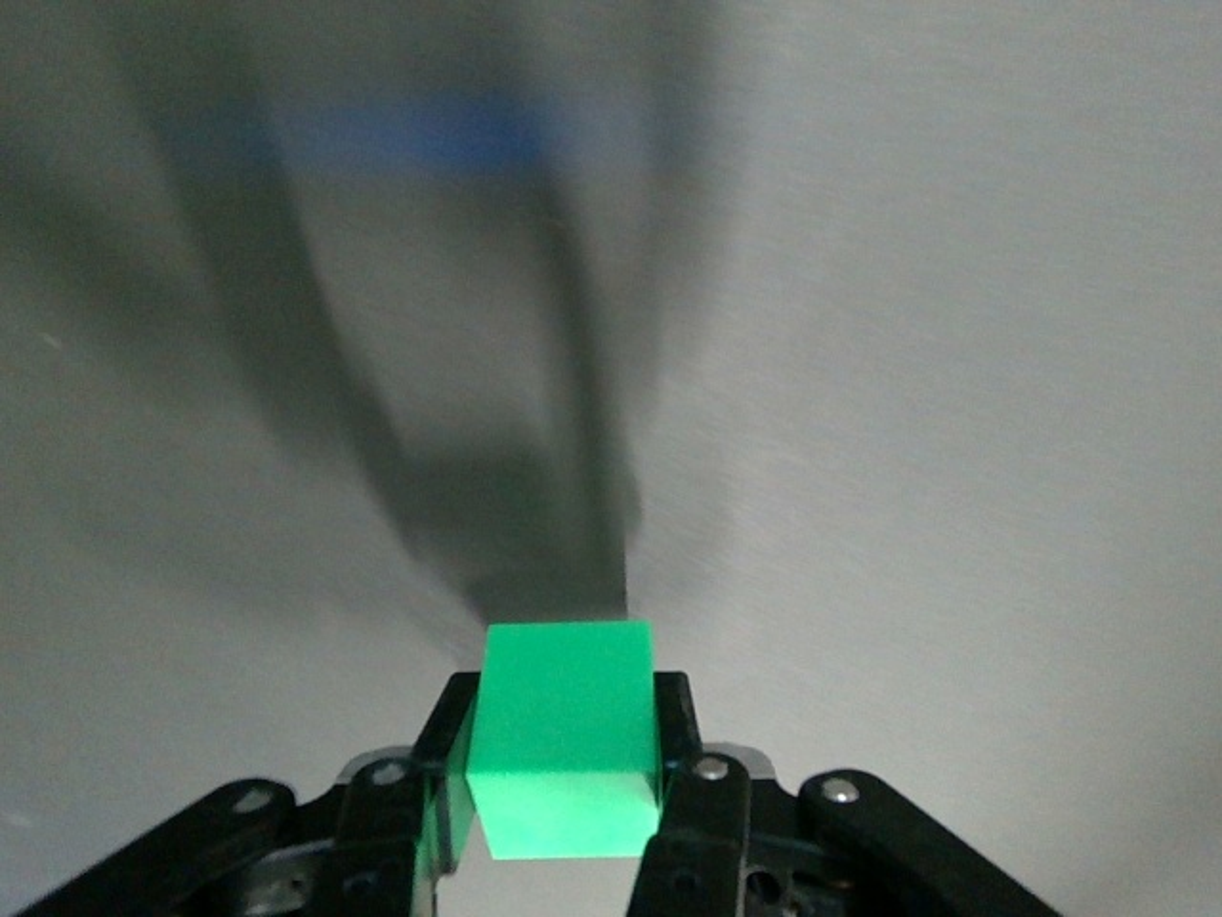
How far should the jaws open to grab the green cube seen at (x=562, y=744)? 3.5 cm
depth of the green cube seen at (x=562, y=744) 13.5 cm
